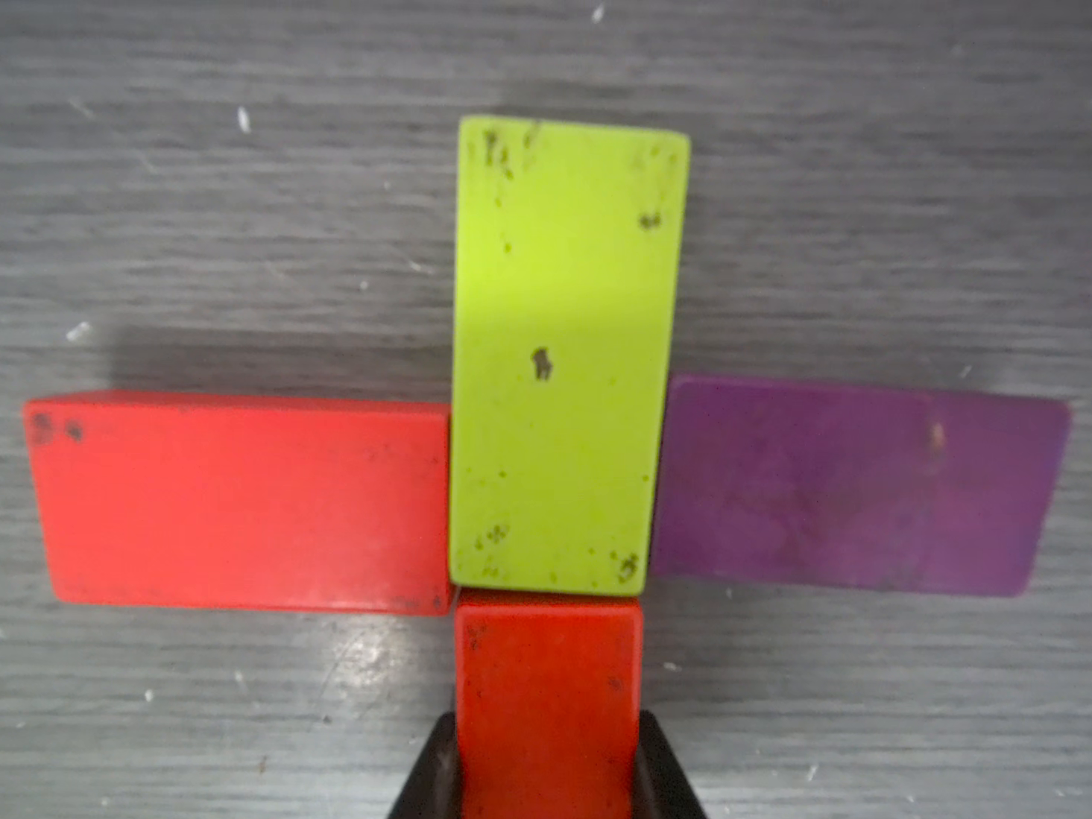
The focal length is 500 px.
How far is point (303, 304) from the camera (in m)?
0.08
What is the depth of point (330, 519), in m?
0.07
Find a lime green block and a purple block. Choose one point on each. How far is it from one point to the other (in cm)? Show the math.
Lime green block: at (570, 194), depth: about 6.4 cm
Purple block: at (833, 486), depth: about 7.3 cm
Difference in the image plane: about 5.3 cm
Depth difference = 7.3 - 6.4 = 0.9 cm
Straight-line distance = sqrt(difference in the image plane^2 + depth difference^2) = sqrt(5.3^2 + 0.9^2) = 5.4 cm
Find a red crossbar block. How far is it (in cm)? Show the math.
Position in the image: (212, 501)
Edges: (36, 494), (447, 510)
Size in pixels = sqrt((447 - 36)^2 + (510 - 494)^2) = 411 px
Real size: about 6.0 cm
Distance = focal length * real size / size in pixels = 500 * 6.0 / 411 = 7.3 cm
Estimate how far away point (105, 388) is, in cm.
8.4
